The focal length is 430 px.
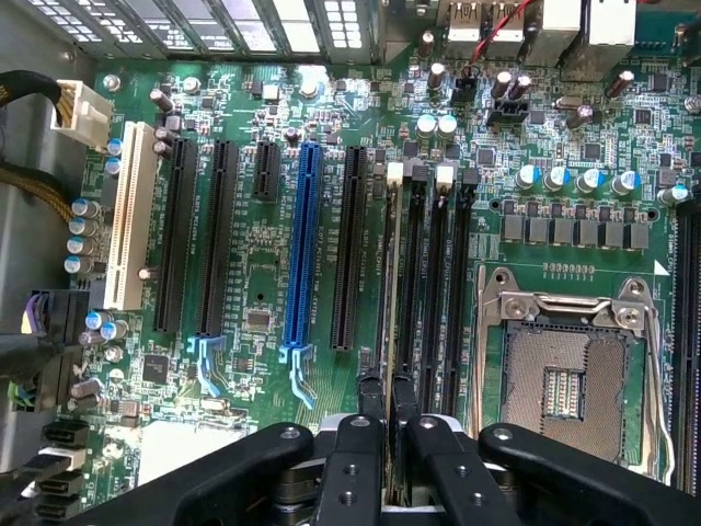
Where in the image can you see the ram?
(391, 285)

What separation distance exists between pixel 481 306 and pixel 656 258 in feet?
0.255

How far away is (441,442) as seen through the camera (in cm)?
10.0

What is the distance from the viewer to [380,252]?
0.640 ft

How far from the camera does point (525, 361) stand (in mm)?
184

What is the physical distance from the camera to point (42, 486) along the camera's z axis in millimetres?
194

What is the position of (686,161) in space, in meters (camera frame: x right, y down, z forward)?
(0.146, -0.046, 0.185)

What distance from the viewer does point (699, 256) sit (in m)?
0.179

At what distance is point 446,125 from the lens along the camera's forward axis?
18.8 cm

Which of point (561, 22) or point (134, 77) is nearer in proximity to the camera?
point (561, 22)

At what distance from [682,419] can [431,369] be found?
104 mm

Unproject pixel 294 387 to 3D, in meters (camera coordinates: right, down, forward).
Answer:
(-0.023, 0.050, 0.179)

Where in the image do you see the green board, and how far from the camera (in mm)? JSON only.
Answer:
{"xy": [264, 275], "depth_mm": 200}

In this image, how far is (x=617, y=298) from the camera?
18.3 cm

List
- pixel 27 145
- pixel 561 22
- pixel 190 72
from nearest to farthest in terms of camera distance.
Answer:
pixel 561 22 → pixel 27 145 → pixel 190 72

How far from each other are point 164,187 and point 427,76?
0.135 metres

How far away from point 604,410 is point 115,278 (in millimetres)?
219

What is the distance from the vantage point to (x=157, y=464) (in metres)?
0.188

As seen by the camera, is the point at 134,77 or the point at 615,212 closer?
the point at 615,212
